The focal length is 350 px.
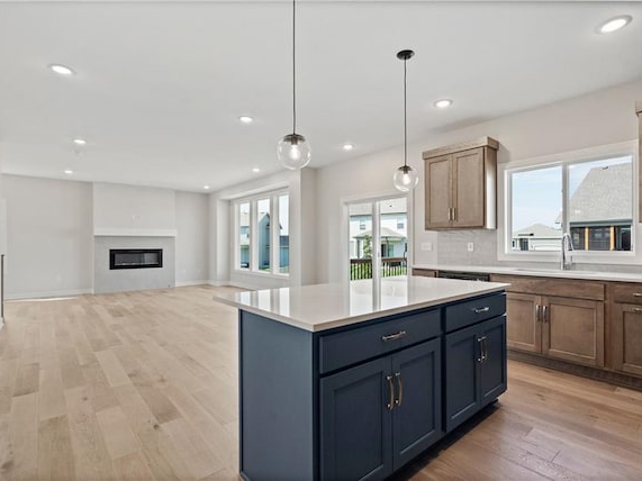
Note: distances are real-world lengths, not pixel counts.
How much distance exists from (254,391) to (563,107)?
13.2 ft

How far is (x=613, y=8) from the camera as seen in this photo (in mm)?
2207

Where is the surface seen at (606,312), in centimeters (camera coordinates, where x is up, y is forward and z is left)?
(-60, 285, -238)

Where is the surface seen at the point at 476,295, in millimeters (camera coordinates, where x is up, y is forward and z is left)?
(-342, 2162, -974)

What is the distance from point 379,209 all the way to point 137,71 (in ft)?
13.0

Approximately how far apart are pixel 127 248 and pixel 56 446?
7576 millimetres

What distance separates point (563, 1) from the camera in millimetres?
2162

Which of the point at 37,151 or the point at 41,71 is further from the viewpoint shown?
the point at 37,151

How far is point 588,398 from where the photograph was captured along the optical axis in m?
2.62

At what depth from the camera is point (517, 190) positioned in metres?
4.05

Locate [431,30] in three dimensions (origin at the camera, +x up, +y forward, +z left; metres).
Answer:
(1.49, 2.47, -0.79)

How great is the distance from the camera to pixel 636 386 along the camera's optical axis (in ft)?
9.08

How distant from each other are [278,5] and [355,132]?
8.55ft

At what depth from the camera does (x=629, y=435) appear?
2.11 meters

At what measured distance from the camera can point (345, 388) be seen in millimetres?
1463

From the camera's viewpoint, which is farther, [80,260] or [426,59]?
[80,260]

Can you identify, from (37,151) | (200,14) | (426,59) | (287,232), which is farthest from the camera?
(287,232)

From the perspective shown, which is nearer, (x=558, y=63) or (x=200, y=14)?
(x=200, y=14)

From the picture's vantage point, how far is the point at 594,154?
3360 mm

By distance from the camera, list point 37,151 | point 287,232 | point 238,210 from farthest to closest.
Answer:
1. point 238,210
2. point 287,232
3. point 37,151

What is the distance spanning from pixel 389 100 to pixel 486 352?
8.73 feet

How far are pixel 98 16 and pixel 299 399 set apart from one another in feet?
8.88

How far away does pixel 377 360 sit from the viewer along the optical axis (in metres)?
1.58
